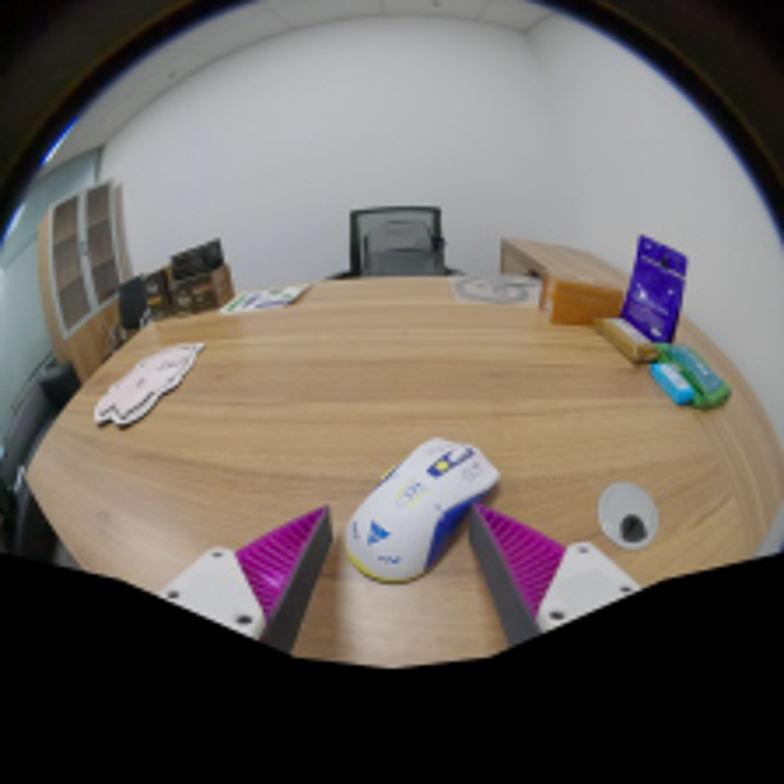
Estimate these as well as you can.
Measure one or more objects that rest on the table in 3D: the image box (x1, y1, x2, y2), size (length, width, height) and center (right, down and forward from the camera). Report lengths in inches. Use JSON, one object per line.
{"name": "white computer mouse", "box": [346, 438, 500, 581], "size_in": [4.0, 2.1, 1.8], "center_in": [0.7, 3.0, 7.2]}

